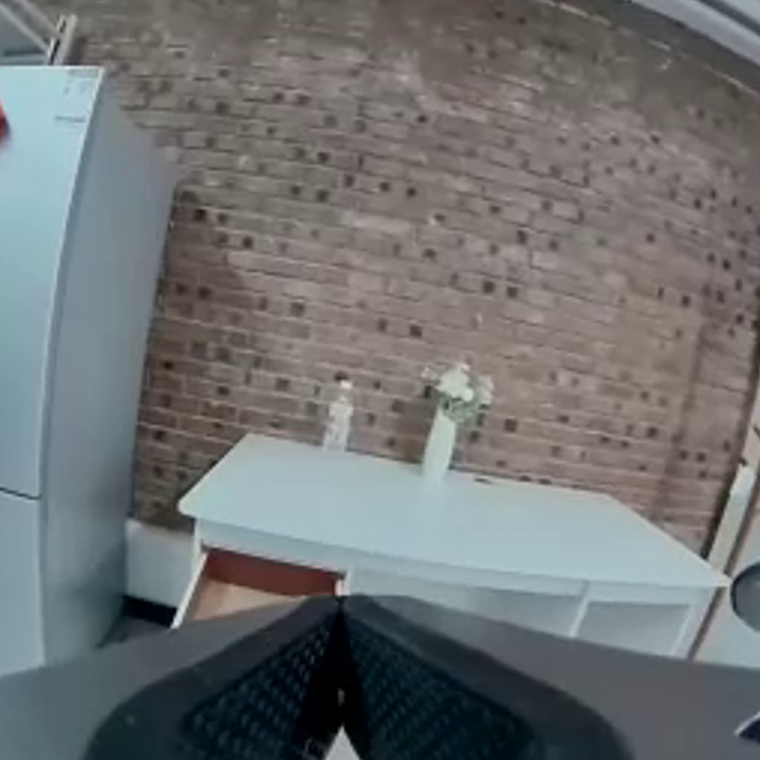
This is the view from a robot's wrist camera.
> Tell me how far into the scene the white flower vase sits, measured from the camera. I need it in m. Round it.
1.21 metres
